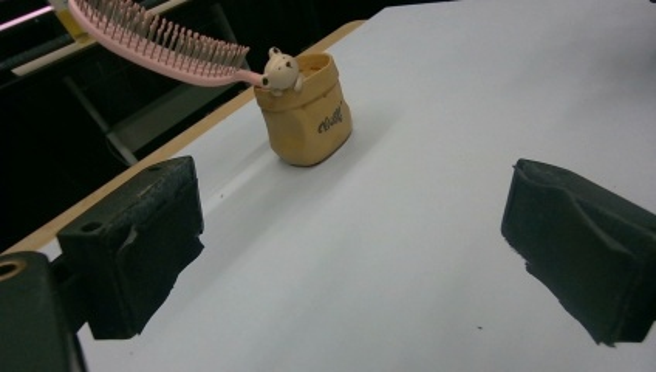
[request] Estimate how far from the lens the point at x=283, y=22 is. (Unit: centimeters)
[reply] about 247.0 centimeters
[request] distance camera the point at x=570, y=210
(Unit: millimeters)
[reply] about 71 millimeters
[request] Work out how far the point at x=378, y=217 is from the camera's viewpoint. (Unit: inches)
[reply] about 9.7 inches
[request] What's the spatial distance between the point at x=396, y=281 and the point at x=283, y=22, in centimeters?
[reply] about 262.3 centimeters
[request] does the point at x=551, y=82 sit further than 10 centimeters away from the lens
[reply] yes
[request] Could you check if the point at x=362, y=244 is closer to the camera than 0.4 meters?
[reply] yes
